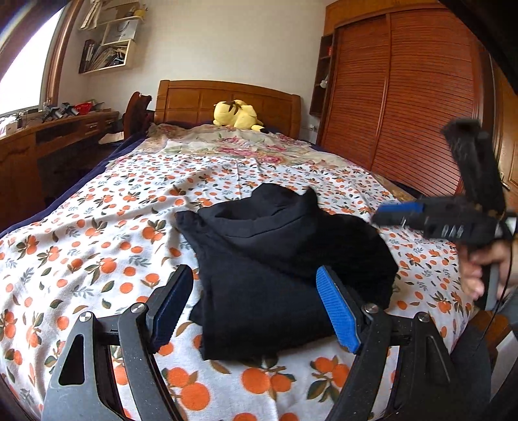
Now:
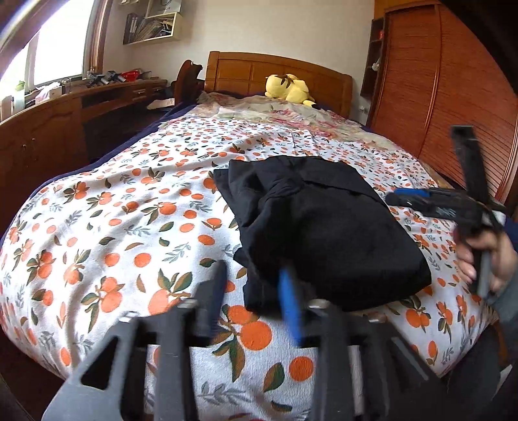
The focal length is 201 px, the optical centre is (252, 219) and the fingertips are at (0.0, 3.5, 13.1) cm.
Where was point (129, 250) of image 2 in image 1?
[76, 313]
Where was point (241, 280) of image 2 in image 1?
[180, 338]
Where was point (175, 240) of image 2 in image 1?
[116, 302]
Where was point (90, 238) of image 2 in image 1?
[42, 300]
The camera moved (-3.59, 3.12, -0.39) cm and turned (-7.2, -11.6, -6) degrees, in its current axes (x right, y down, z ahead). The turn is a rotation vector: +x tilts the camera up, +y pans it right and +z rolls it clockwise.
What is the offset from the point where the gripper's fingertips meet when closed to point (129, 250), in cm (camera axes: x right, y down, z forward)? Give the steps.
In image 1: (76, 313)
Lens distortion: too large to triangulate
Depth ≈ 18.9 cm
Right of the camera ≈ -13.6 cm
Down from the camera ≈ 3.4 cm
From the fingertips = (right, down, depth) − fingertips = (-13.6, 3.4, 18.9) − (0.0, 3.5, 13.1) = (-13.6, -0.1, 5.8) cm
Between the fingers? no
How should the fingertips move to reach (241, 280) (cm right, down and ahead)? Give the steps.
In image 1: (180, 338)
Lens distortion: too large to triangulate
Depth ≈ 17.9 cm
Right of the camera ≈ -1.1 cm
Down from the camera ≈ 5.6 cm
From the fingertips = (right, down, depth) − fingertips = (-1.1, 5.6, 17.9) − (0.0, 3.5, 13.1) = (-1.1, 2.1, 4.8) cm
Between the fingers? no
